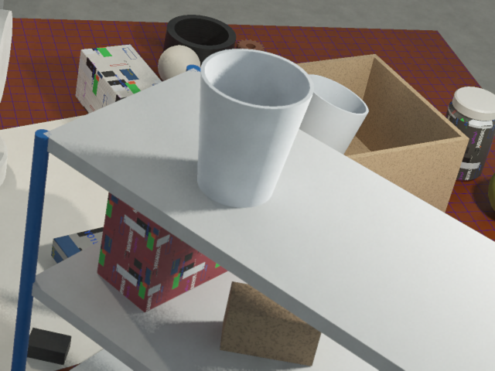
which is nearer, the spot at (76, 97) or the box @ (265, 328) the box @ (265, 328)
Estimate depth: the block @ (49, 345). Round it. 1.2 meters
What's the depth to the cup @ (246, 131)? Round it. 0.9 meters
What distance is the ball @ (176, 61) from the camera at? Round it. 1.7 meters
